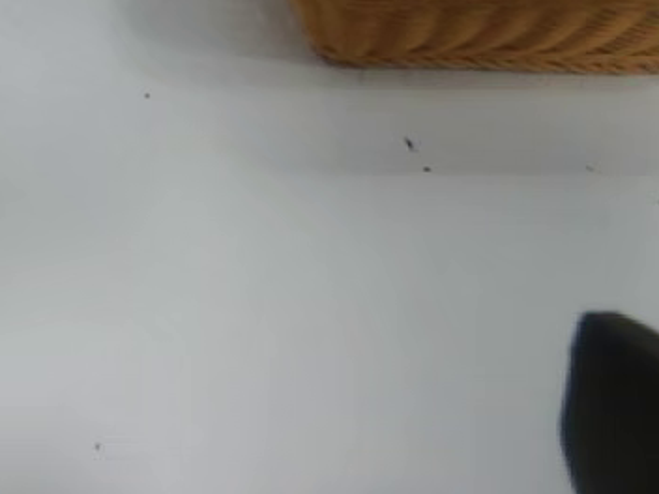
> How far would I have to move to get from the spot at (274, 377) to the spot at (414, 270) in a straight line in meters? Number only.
0.072
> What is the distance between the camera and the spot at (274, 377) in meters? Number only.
0.346
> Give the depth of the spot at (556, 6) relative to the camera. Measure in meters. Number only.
0.378
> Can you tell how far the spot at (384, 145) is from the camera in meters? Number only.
0.410
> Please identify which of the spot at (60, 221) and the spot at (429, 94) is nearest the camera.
spot at (60, 221)
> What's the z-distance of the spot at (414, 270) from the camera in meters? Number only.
0.378
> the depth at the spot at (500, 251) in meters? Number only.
0.389
